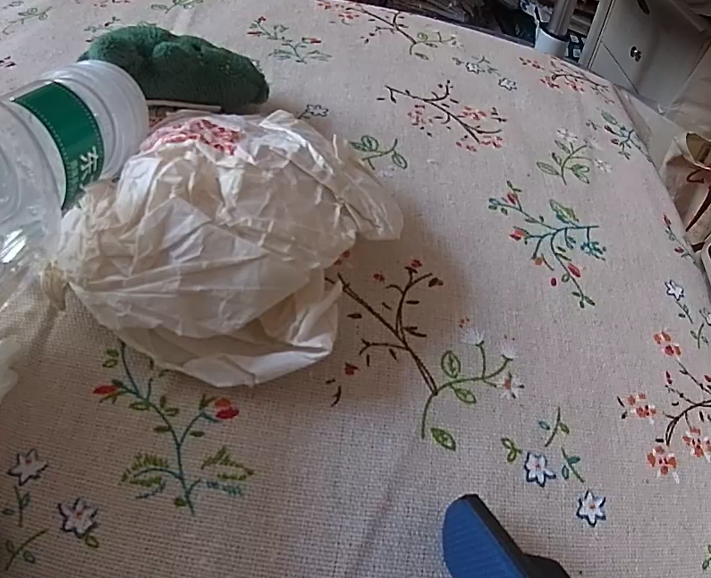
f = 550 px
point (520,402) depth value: 138 mm.
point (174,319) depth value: 113 mm.
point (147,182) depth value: 116 mm.
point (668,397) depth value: 149 mm.
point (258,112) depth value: 201 mm.
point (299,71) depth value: 228 mm.
